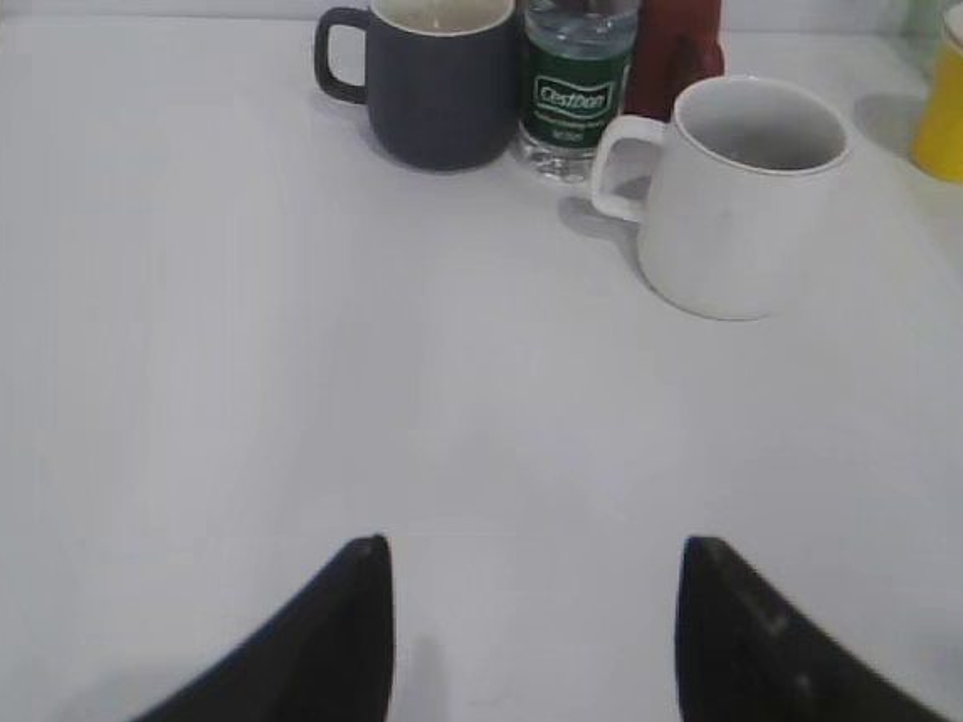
Report fingertip-to-bottle at [577, 41] range. [mm] Roughly is fine. Tell me briefly. Answer: Roughly 363 millimetres.
In 3D, how far are the fingertips from the white handle at [629, 126] (mm)? Roughly is fine. Tell me briefly. Answer: 317 millimetres in a straight line.
